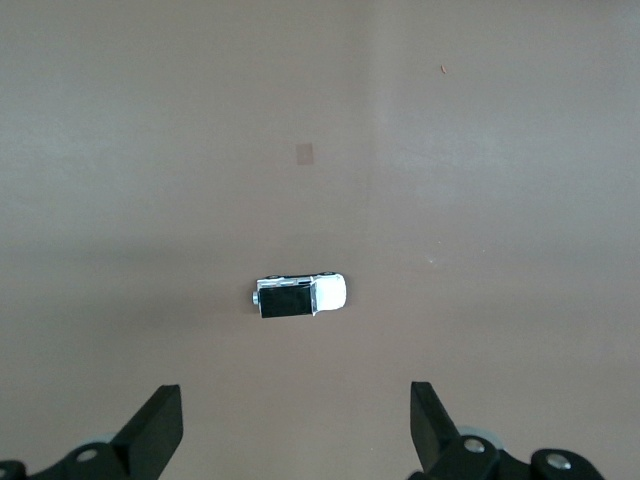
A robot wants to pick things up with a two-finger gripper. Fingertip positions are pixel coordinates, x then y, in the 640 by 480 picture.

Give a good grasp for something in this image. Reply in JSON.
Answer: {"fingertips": [[296, 263], [303, 323]]}

